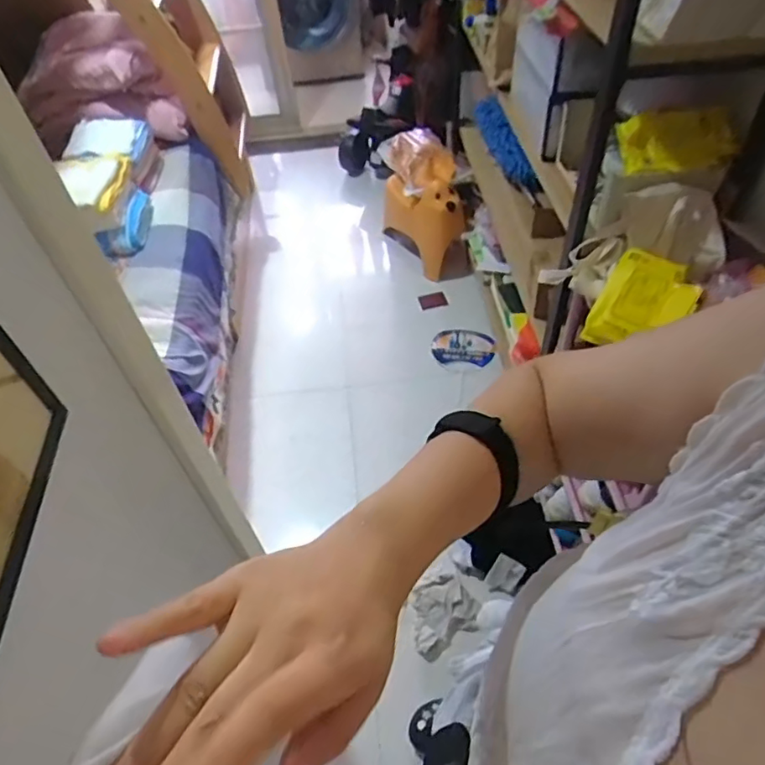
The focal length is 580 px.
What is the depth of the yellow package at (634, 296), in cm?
97.9
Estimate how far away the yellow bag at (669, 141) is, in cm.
107.1
